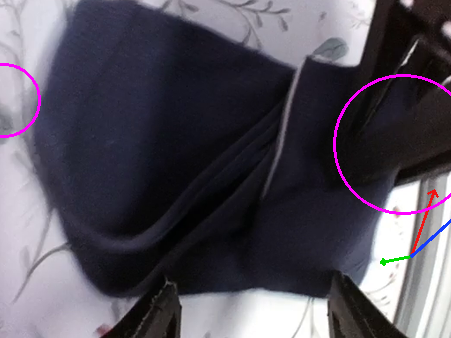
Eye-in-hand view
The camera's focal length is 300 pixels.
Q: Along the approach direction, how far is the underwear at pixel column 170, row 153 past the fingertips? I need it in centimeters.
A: 3.2
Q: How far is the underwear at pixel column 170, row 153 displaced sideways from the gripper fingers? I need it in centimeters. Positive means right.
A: -3.1
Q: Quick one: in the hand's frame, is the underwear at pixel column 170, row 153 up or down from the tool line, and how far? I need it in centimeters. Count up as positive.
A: +3.7
